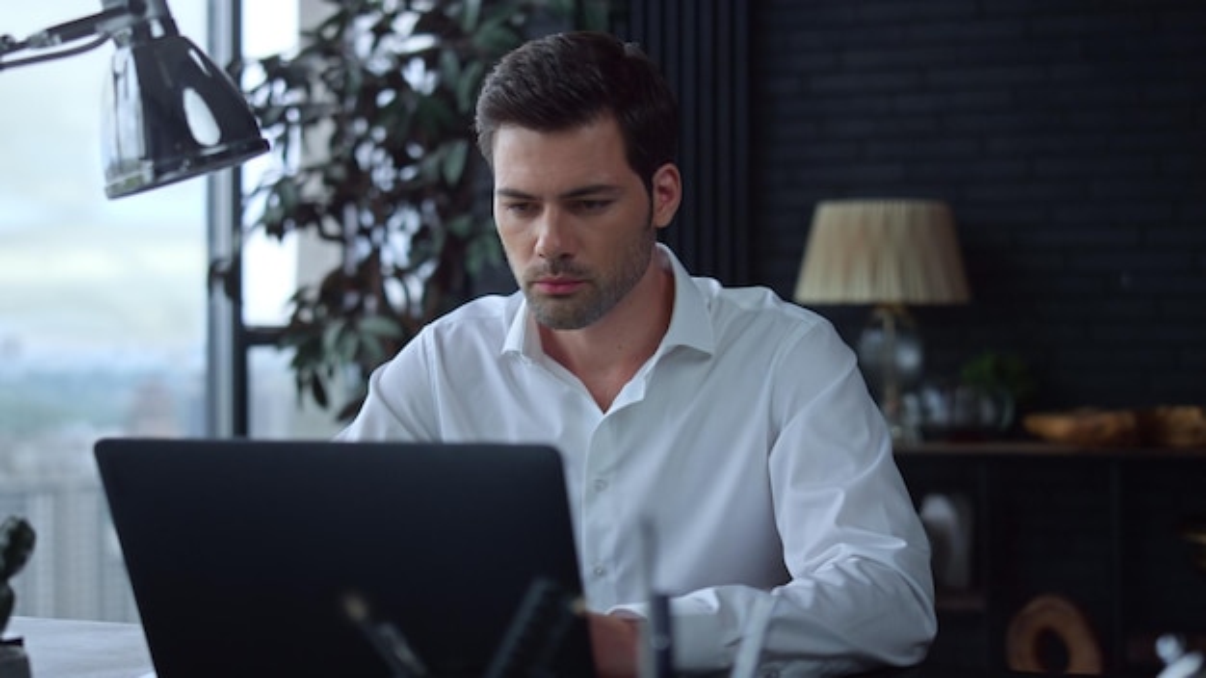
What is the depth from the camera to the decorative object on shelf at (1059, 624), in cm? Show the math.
Opposite edges: (1005, 652), (1101, 653)
True size across the view ≈ 13.7 cm
Apparent size = √((1101 - 1005)² + (653 - 652)²) = 96 px
Focal length ≈ 2970 px
Distance from the camera = focal length · true size / apparent size = 2970 · 13.7 / 96 = 423.8 cm
